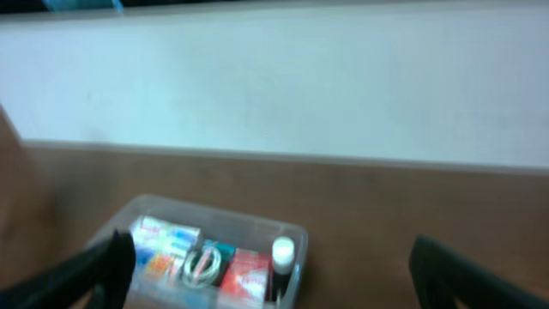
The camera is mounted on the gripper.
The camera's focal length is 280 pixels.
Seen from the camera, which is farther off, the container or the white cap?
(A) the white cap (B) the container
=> (B) the container
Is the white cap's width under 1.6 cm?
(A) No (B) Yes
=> (A) No
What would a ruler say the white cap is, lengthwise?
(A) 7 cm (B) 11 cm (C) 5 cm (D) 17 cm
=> (C) 5 cm
